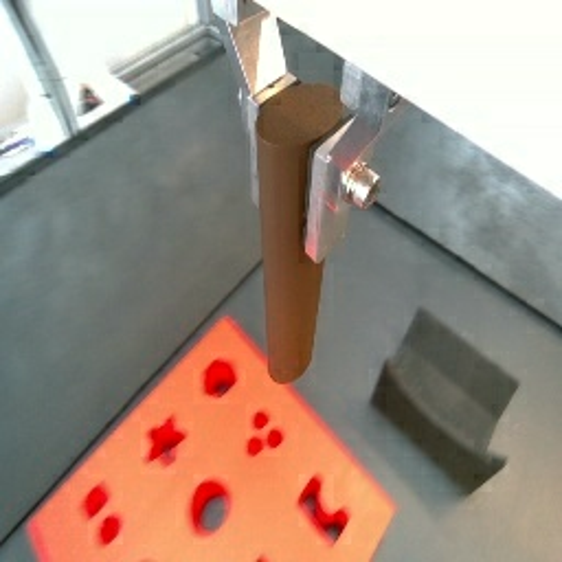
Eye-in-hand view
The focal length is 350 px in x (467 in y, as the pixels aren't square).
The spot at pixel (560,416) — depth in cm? 38.9 cm.
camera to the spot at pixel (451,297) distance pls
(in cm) 47.2 cm.
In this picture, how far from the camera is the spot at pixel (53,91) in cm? 46.8 cm.
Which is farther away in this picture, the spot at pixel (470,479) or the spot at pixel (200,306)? The spot at pixel (200,306).
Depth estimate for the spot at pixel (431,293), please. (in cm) 47.6 cm.
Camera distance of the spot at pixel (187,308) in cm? 43.9 cm.
